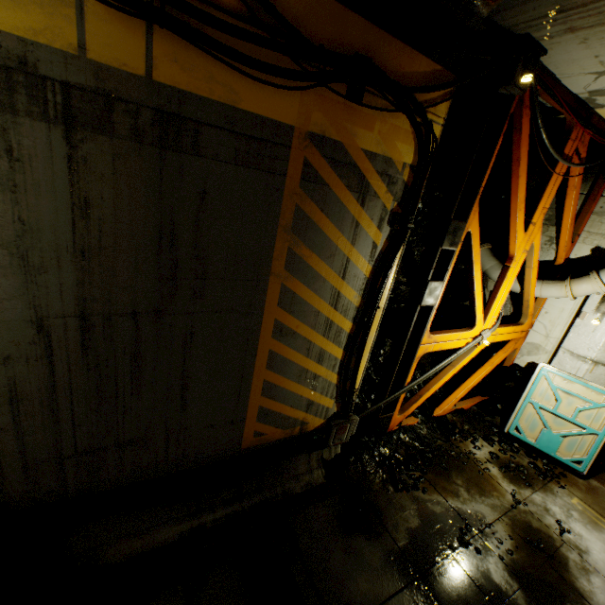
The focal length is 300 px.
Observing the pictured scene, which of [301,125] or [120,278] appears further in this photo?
[301,125]

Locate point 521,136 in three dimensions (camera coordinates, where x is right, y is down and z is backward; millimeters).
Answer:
(3527, -2674, -4875)

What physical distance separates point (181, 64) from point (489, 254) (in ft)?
27.6

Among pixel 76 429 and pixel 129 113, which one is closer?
pixel 129 113

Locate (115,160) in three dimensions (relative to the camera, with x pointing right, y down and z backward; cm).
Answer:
(-155, -118, -251)

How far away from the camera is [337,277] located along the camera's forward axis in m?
4.18

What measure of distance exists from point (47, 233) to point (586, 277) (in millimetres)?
9462

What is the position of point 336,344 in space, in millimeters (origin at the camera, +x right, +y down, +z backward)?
(523, 656, -4719)

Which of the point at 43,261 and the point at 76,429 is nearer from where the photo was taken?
the point at 43,261

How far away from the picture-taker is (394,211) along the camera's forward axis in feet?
13.8

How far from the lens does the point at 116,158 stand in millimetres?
2512

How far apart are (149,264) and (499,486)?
7.63 metres

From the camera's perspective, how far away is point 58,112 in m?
2.24

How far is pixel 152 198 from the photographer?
9.03 feet

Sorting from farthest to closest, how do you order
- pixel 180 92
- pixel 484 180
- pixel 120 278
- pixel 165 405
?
pixel 484 180
pixel 165 405
pixel 120 278
pixel 180 92

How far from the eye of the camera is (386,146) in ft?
12.2

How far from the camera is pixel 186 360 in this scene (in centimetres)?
358

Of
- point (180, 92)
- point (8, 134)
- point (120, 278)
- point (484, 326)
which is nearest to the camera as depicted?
point (8, 134)

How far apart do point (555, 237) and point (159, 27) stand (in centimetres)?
940

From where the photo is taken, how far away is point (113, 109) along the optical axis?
7.81 feet

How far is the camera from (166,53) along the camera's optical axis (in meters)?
2.40

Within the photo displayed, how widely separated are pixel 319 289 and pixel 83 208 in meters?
2.68

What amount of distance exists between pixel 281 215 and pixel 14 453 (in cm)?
370
